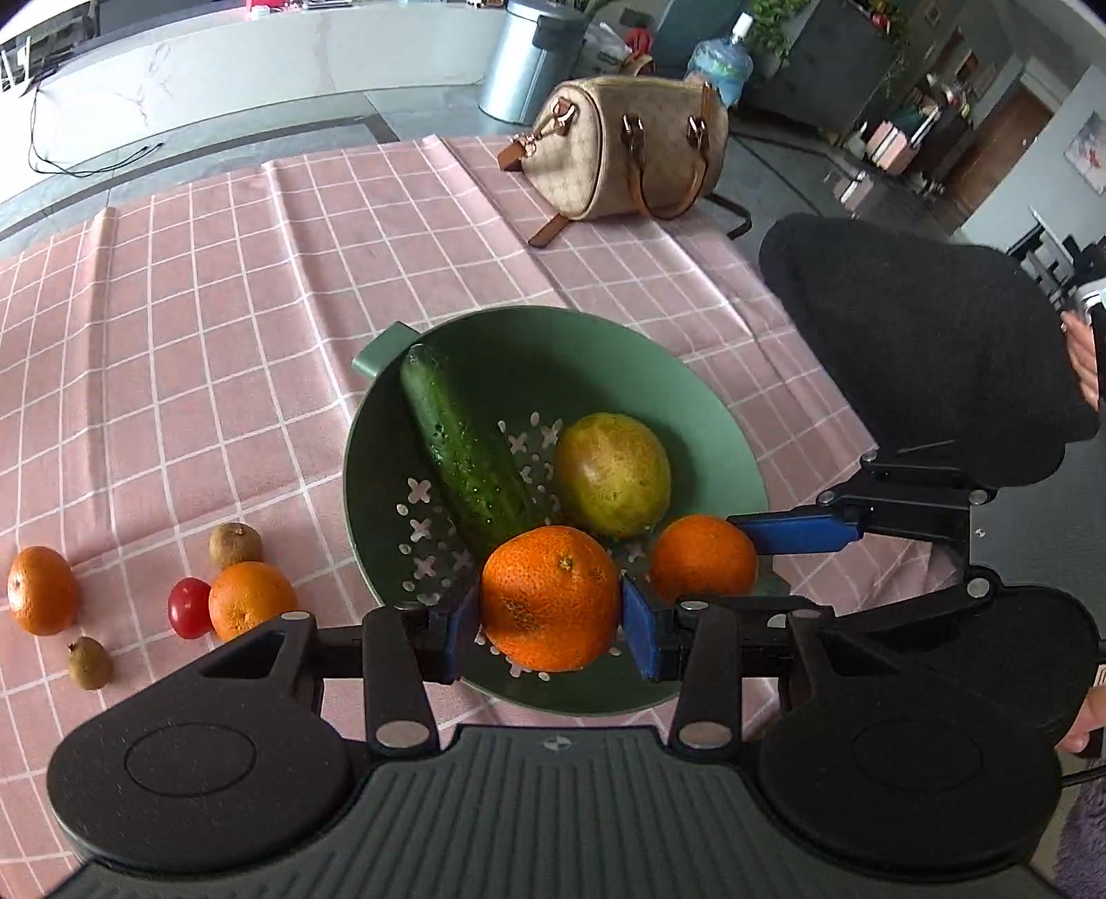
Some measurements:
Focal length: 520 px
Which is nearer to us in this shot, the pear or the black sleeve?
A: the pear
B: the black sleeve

A

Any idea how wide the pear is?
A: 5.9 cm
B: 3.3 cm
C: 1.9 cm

A

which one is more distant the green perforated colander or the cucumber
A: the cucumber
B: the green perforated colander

B

